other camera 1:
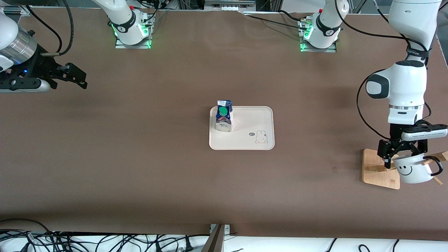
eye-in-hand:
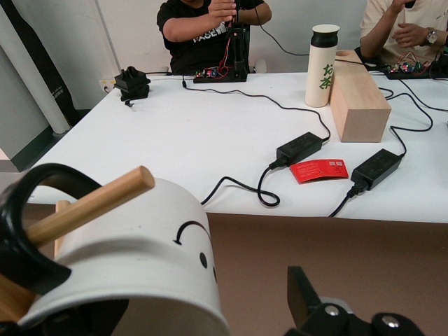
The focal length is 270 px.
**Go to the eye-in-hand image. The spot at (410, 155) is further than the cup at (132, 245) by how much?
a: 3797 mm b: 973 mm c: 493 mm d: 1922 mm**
c

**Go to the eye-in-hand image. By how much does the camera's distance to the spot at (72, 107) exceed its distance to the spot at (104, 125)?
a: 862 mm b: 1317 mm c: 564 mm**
b

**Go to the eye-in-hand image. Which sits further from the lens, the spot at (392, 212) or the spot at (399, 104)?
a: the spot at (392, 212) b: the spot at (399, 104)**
b

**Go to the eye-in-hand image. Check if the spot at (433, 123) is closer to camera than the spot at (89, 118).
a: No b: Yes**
b

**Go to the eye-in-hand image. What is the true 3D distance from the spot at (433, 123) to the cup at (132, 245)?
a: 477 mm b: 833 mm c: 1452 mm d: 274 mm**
b

